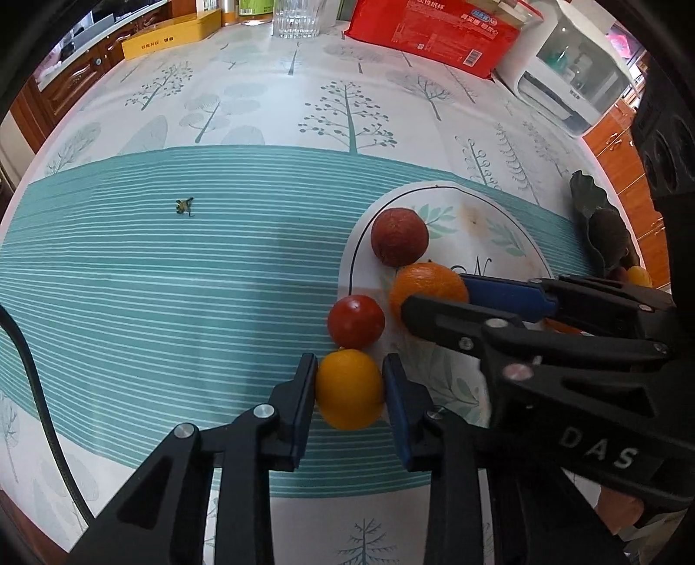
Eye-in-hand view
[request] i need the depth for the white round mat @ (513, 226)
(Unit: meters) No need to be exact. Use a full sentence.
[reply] In camera coordinates, the white round mat @ (513, 226) has a depth of 0.20 m.
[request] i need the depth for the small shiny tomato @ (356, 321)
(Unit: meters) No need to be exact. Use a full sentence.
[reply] In camera coordinates, the small shiny tomato @ (356, 321) has a depth of 0.12 m.
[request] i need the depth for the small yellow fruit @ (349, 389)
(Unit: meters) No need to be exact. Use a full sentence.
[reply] In camera coordinates, the small yellow fruit @ (349, 389) has a depth of 0.10 m.
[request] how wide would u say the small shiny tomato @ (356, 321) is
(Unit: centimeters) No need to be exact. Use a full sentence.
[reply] Width-wise, the small shiny tomato @ (356, 321) comes in at 3 cm.
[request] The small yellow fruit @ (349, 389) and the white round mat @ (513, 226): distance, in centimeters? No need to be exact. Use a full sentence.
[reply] A straight line from the small yellow fruit @ (349, 389) to the white round mat @ (513, 226) would be 20 cm long.
